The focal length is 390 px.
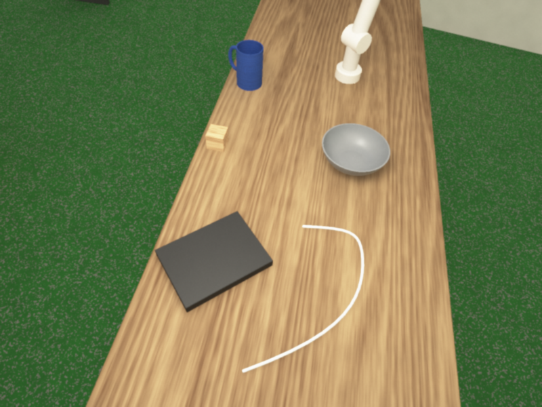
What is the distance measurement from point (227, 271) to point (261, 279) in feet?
0.22

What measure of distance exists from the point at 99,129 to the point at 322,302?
182.2cm

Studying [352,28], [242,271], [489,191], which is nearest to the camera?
[242,271]

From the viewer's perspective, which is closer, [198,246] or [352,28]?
[198,246]

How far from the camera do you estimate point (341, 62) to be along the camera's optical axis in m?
1.14

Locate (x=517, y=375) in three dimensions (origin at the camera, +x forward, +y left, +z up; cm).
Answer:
(144.5, -91.7, -63.8)

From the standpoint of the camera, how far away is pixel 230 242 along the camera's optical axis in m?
0.77

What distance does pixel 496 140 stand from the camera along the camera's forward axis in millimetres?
2230

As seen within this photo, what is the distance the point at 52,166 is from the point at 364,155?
164.1cm

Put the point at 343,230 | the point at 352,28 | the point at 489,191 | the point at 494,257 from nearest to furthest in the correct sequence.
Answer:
the point at 343,230 → the point at 352,28 → the point at 494,257 → the point at 489,191

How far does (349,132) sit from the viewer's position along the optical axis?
970 millimetres

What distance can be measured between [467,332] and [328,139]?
108.7cm

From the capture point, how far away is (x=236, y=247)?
0.76 m

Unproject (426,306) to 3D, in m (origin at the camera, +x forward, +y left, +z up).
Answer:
(0.732, -0.293, -0.194)

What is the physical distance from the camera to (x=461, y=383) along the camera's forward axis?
4.648 ft

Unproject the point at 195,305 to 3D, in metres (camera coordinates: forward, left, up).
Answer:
(0.698, 0.136, -0.183)

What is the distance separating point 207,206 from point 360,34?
2.017ft

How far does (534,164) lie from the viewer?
2.13m

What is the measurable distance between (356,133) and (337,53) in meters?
0.40

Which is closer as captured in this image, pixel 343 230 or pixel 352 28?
pixel 343 230

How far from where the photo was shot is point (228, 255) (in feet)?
2.47

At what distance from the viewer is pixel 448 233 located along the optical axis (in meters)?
1.82

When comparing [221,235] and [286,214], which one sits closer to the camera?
[221,235]
